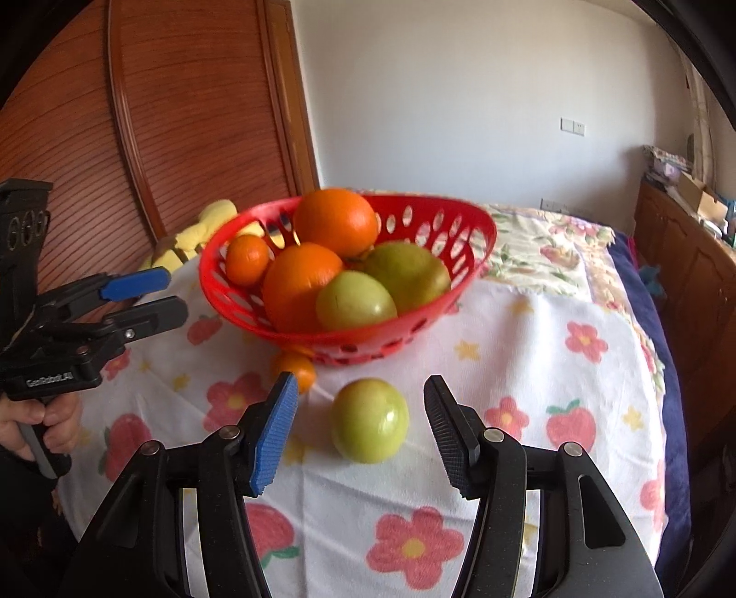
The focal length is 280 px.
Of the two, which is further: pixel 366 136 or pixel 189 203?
pixel 366 136

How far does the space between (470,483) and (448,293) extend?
0.323ft

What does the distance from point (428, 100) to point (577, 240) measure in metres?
1.324

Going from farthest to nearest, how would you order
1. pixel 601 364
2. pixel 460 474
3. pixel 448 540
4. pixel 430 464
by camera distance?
pixel 601 364 > pixel 430 464 > pixel 448 540 > pixel 460 474

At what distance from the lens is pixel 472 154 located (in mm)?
1600

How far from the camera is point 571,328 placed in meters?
0.227

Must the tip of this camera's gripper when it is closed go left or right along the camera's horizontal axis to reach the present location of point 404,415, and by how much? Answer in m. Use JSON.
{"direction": "right", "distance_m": 0.025}

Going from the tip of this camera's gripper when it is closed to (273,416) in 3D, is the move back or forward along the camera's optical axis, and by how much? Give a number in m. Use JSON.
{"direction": "back", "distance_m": 0.044}

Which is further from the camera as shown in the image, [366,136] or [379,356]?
[366,136]

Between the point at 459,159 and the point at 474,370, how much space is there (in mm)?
1879

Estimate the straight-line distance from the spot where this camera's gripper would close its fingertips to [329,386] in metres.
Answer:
0.099

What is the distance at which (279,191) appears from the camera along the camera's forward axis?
1168mm

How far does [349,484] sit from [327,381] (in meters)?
0.089

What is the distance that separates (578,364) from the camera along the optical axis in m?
0.196

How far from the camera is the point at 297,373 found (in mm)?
201

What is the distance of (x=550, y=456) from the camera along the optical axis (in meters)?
0.065

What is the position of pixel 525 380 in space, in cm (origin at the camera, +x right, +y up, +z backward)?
(13.2, -6.1, -19.4)

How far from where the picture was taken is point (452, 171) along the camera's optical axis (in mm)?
1746

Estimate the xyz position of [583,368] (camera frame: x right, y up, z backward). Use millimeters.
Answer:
(199, -58, -191)

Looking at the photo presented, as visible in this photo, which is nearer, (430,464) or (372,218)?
(430,464)

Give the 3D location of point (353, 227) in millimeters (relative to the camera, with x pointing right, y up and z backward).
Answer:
(-6, 70, -254)

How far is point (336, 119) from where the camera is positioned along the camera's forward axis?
1830 mm

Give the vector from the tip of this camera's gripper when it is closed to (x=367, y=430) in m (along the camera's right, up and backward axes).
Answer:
(0.003, -0.033, -0.017)

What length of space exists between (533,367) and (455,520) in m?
0.139

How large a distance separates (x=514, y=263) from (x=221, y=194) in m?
1.034

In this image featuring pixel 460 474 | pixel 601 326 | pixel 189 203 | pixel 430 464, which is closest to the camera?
pixel 460 474

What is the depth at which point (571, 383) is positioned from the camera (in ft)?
0.599
